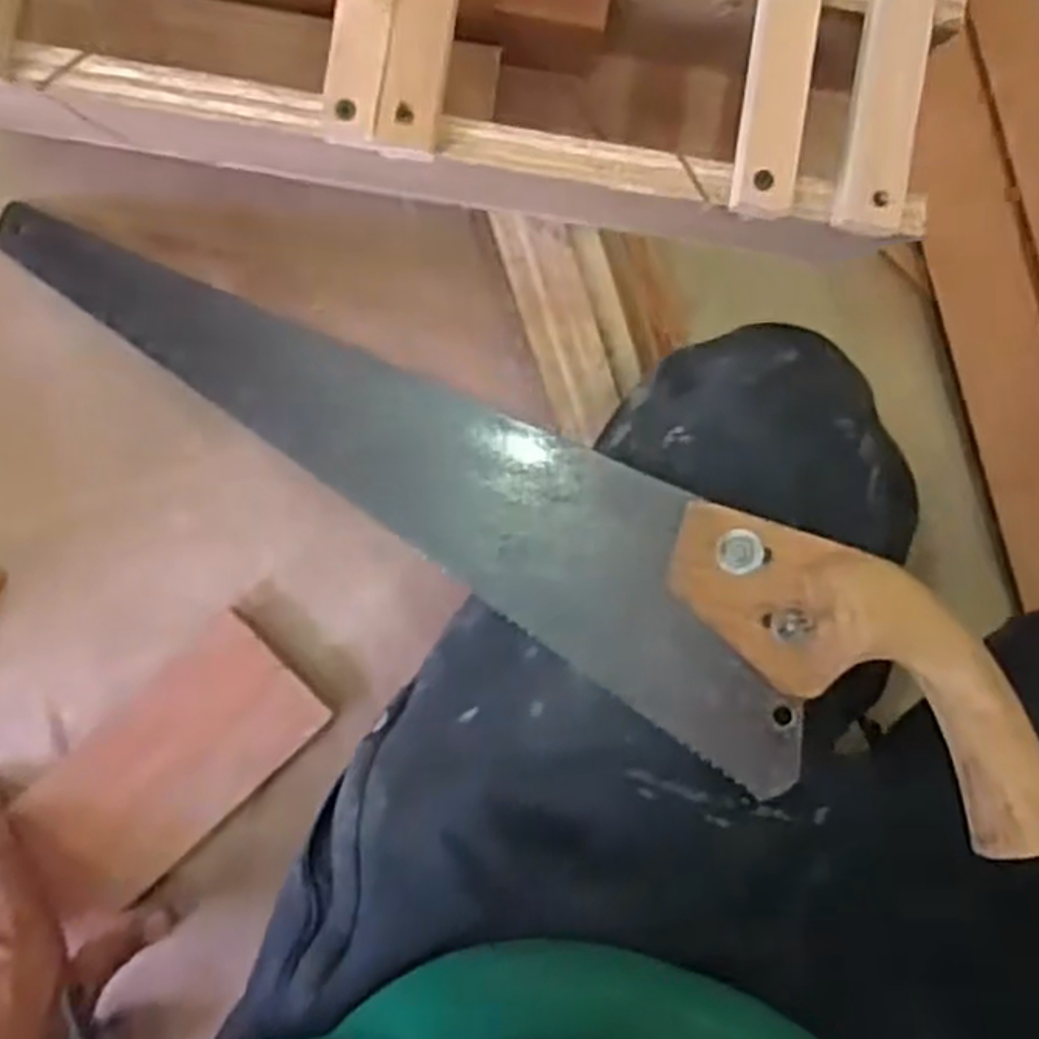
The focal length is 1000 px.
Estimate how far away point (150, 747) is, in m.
0.552
